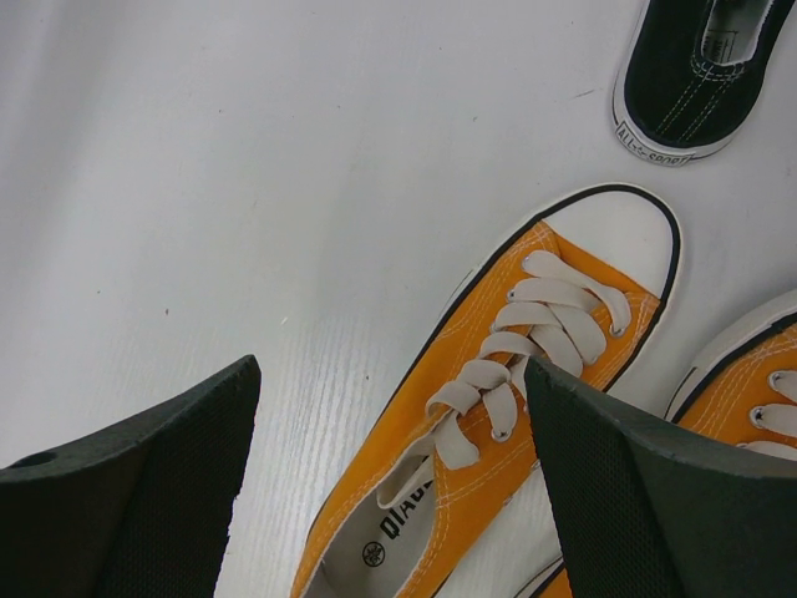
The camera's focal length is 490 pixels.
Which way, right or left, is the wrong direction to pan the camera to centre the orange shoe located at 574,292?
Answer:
left
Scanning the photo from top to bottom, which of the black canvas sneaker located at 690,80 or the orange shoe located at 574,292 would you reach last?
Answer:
the orange shoe
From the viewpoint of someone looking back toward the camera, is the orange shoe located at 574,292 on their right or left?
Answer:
left
